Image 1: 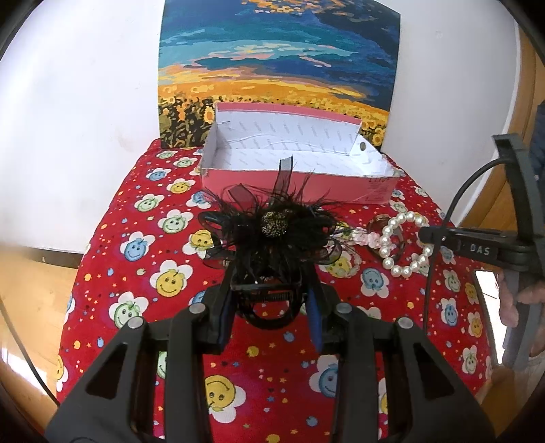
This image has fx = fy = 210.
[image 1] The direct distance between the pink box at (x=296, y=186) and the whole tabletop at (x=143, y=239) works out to 7.3 inches.
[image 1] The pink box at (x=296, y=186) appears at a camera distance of 9.6 inches.
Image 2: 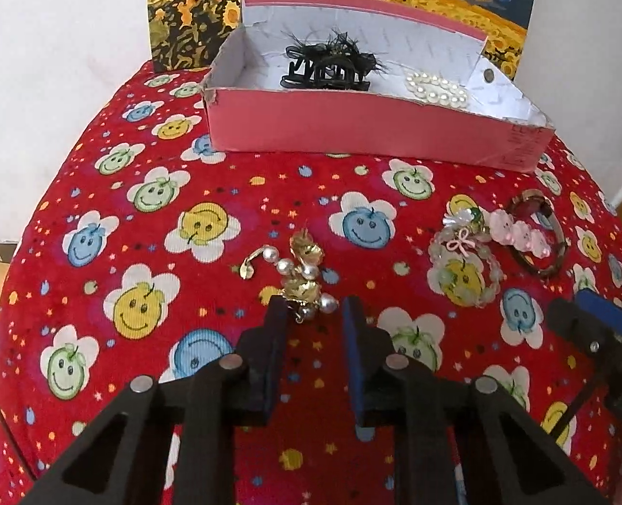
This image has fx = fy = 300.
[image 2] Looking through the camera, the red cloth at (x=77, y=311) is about 4.5 inches away.
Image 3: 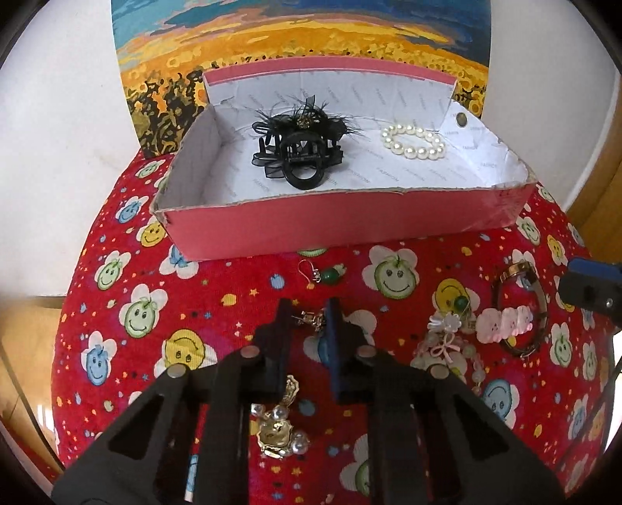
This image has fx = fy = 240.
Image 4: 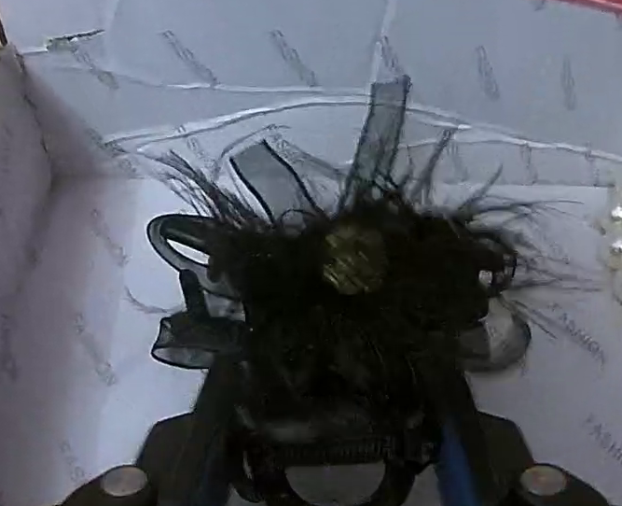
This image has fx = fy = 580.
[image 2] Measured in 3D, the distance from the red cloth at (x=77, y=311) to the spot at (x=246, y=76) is 10.0 inches.
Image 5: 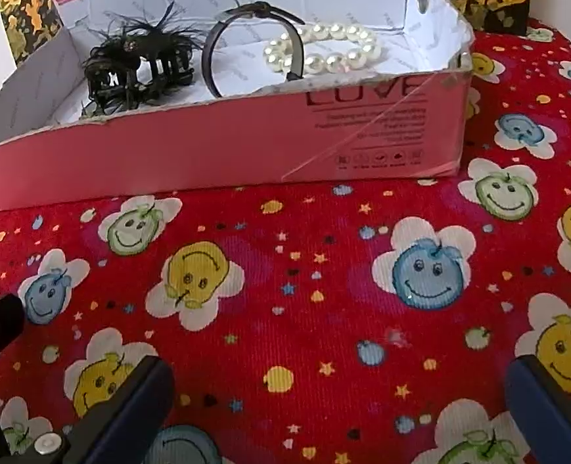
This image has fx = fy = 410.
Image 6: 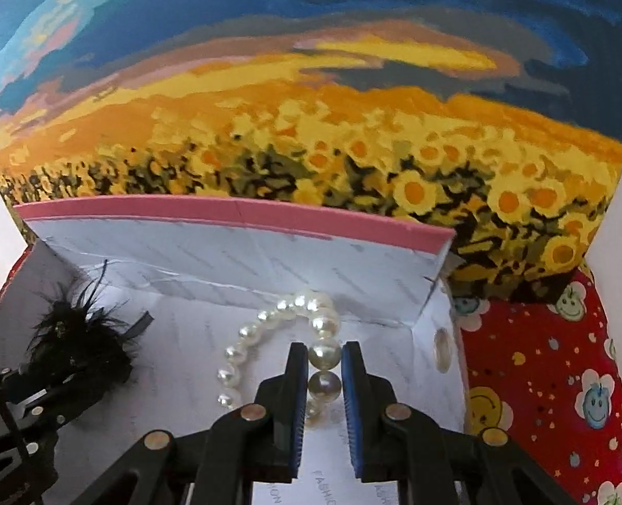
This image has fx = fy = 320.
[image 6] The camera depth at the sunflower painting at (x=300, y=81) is 4.7 inches.
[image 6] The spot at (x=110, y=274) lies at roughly 7.7 inches from the camera.
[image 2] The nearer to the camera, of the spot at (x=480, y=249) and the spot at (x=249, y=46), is the spot at (x=480, y=249).
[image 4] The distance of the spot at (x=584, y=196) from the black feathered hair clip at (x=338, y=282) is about 4.7 inches.
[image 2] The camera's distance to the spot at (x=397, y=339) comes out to 4.8 inches.
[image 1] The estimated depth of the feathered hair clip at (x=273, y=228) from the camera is 4.0 inches.
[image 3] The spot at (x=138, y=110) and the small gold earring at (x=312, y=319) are 11.9 inches apart.
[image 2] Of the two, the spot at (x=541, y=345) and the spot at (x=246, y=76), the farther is the spot at (x=246, y=76).
